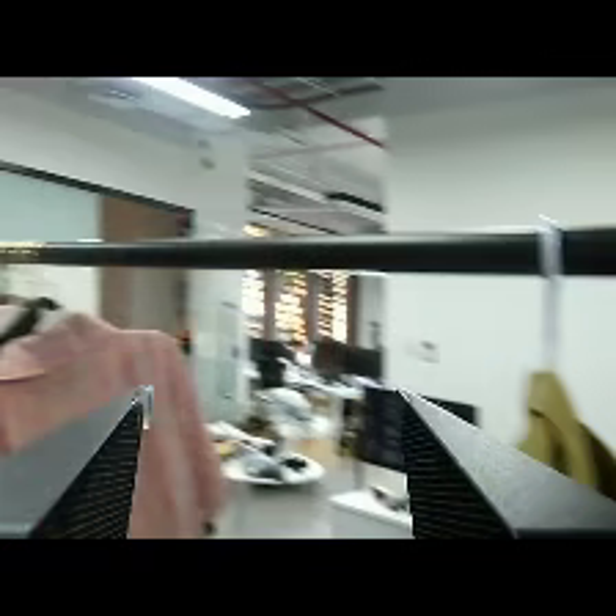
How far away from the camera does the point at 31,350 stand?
2.039ft

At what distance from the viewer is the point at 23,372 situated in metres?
0.604

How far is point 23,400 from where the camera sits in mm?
594

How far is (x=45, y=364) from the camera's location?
2.033 feet

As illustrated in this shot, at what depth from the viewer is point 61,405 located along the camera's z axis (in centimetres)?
61.9

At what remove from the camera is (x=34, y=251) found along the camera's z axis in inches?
27.45

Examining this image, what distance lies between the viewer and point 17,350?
0.616m
